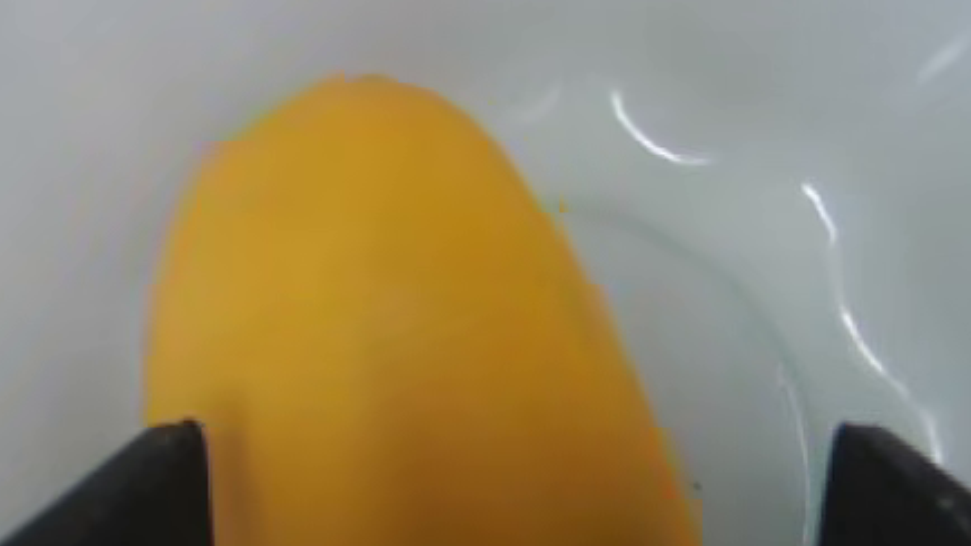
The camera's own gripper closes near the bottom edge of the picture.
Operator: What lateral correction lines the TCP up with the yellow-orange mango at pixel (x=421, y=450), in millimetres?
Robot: It comes to 10mm to the left.
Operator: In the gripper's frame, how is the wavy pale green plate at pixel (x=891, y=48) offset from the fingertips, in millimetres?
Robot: The gripper should go 57mm to the right, 39mm up and 64mm forward.
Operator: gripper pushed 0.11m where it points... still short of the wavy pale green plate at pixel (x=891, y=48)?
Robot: Nope.
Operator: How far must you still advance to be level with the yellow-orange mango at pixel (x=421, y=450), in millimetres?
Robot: Estimated 9mm.
